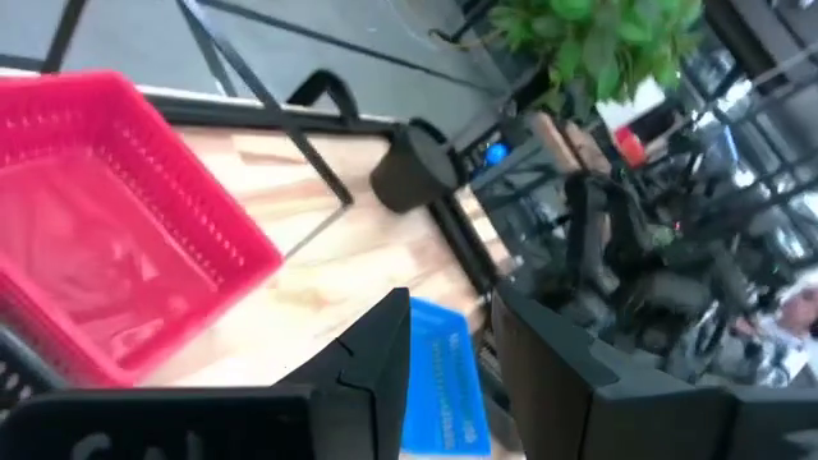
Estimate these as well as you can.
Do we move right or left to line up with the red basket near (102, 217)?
left

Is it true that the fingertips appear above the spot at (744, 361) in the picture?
yes

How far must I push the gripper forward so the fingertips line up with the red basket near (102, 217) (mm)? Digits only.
149

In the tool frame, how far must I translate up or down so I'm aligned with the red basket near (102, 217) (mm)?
down 23

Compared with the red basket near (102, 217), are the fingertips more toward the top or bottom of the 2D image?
bottom

